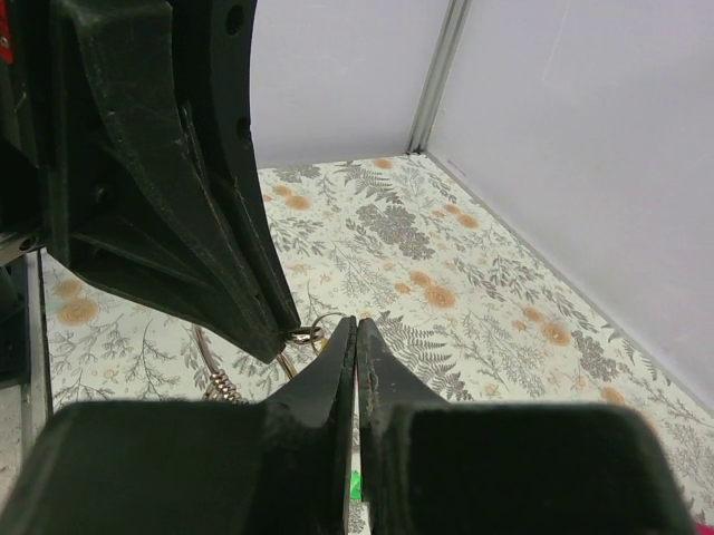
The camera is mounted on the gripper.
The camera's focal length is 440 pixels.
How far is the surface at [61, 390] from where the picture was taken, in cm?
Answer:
Roughly 41.5 centimeters.
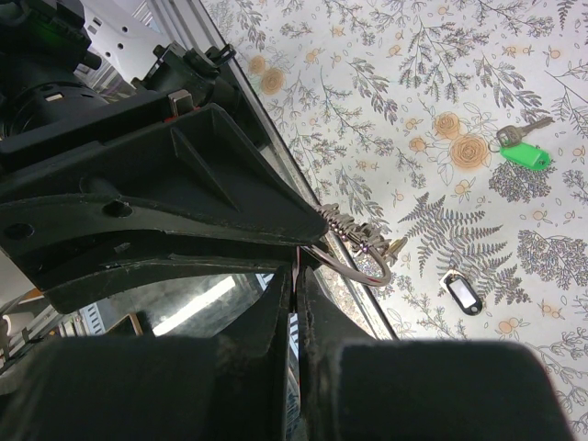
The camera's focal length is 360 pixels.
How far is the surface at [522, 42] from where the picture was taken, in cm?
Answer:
Roughly 38.5 centimeters.
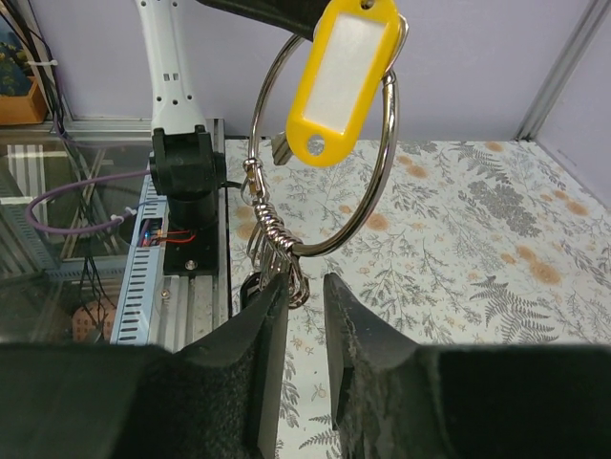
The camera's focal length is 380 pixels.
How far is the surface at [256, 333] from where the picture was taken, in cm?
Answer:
Roughly 8.6 centimeters.
